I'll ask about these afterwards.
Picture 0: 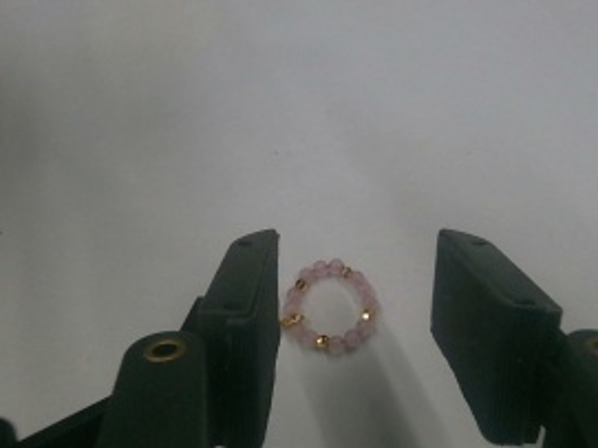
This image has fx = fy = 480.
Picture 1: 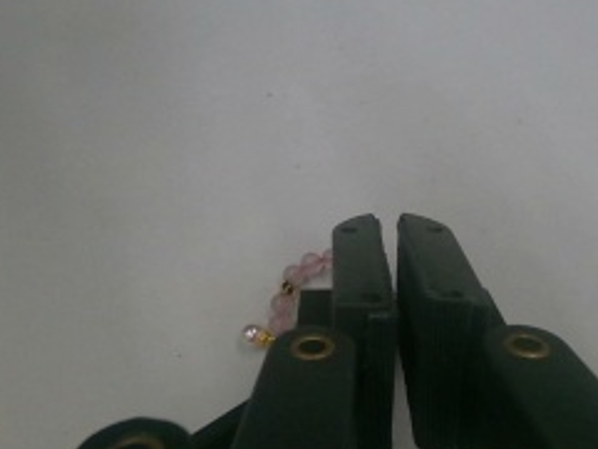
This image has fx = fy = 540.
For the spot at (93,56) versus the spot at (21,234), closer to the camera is the spot at (21,234).
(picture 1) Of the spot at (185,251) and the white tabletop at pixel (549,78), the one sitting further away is the white tabletop at pixel (549,78).
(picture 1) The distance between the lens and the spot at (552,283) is 12 centimetres.
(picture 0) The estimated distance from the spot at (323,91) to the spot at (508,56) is 8 centimetres.
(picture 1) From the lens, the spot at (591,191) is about 13 centimetres away.
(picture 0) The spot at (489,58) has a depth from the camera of 19 centimetres.
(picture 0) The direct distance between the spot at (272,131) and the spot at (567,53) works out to 12 centimetres.
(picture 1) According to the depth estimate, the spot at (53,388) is 11 centimetres from the camera.
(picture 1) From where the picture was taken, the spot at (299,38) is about 16 centimetres away.
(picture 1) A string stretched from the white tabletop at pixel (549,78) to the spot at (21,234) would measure 15 centimetres.
